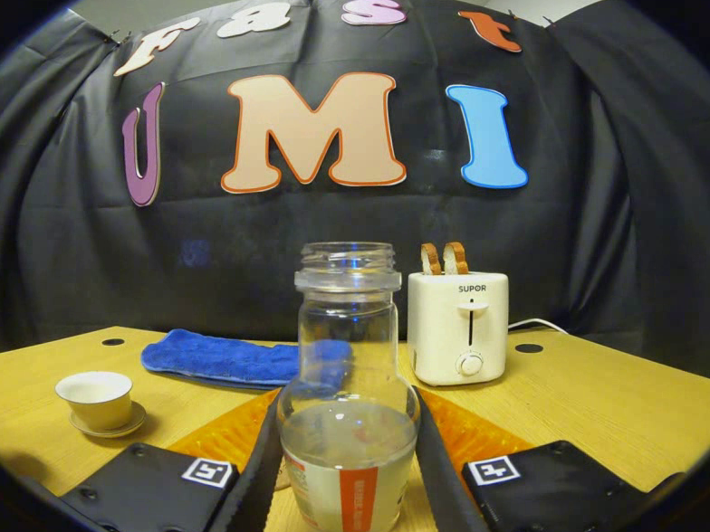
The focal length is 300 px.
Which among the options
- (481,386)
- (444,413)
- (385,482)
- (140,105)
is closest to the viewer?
(385,482)

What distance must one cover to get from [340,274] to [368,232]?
1.497ft

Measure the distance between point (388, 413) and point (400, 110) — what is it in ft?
2.05

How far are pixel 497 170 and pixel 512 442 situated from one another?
604 mm

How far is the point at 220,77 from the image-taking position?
517 millimetres

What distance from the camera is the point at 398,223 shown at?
0.55 metres

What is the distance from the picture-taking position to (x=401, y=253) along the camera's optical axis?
550 mm

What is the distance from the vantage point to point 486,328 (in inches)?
12.78

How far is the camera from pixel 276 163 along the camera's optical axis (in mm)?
531

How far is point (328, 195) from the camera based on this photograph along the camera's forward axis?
54.0 centimetres

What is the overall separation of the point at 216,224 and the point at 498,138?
2.133ft

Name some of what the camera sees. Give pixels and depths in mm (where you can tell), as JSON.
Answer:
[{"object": "teacup", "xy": [95, 396]}, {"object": "white toaster", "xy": [457, 327], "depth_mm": 330}]

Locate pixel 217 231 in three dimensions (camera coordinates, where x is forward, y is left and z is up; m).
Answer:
(0.552, 0.286, 0.083)

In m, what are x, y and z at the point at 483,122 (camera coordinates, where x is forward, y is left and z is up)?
(0.532, -0.289, 0.367)

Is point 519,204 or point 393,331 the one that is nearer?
point 393,331

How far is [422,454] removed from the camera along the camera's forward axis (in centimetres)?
9.2

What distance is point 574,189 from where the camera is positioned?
535 mm

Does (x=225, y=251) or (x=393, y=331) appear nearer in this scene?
(x=393, y=331)
